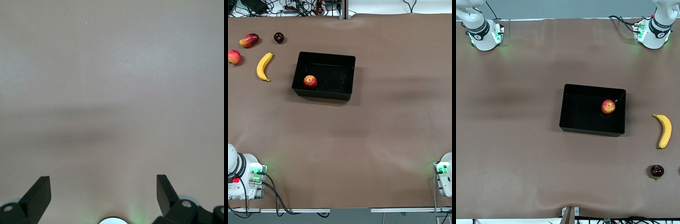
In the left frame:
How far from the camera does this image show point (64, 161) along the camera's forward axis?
688 millimetres

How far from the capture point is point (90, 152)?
67.6 centimetres

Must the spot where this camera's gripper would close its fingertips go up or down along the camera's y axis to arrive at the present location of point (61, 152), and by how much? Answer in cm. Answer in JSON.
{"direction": "down", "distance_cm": 9.4}

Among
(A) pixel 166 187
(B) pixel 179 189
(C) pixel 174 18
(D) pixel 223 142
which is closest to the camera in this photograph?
(A) pixel 166 187

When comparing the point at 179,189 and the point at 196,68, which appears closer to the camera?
the point at 196,68

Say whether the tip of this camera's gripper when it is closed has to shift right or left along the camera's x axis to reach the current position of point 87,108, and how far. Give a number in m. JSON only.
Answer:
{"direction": "left", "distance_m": 0.080}

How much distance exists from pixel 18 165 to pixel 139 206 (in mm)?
498

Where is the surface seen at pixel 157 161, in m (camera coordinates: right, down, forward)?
(0.170, 0.185, 0.667)

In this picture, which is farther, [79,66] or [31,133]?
[31,133]

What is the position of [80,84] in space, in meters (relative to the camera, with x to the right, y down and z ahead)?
(-0.110, -0.097, 0.634)

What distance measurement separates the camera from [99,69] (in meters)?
0.62

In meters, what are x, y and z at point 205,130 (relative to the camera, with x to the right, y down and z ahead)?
(0.335, 0.064, 0.636)

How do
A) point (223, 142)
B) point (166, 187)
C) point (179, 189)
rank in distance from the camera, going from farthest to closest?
point (179, 189) → point (223, 142) → point (166, 187)

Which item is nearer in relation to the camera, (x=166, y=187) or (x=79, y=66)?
(x=166, y=187)

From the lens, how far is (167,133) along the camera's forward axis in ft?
2.12

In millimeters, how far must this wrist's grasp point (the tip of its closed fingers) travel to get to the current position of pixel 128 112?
486

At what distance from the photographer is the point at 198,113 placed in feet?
2.06

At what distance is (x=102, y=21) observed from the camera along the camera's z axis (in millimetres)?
593

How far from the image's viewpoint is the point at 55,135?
67.2cm

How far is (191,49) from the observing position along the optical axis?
1.941 feet

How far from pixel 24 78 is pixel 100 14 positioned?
1.128 ft

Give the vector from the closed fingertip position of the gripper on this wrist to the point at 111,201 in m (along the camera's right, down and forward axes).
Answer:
(0.004, 0.294, 0.544)

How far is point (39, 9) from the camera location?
0.60 metres

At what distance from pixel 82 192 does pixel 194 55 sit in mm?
648

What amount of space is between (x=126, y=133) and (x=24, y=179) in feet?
1.45

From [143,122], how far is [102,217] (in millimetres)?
424

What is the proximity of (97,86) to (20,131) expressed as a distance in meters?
0.34
